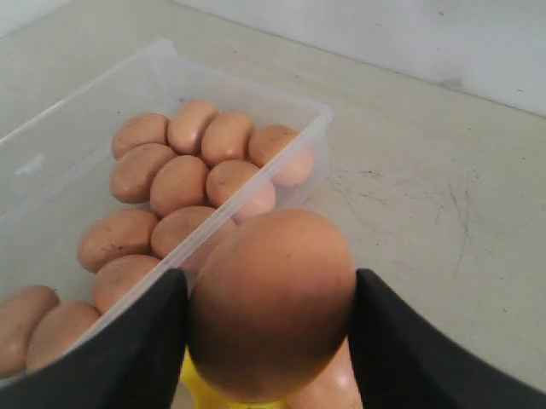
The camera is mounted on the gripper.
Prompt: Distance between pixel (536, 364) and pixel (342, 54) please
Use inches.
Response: 13.4 inches or so.

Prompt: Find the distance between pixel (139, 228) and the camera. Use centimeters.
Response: The depth is 28.3 centimeters.

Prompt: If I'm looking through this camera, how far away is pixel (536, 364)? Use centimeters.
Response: Around 20.5 centimeters.

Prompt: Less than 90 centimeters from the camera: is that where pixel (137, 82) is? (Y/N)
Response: Y

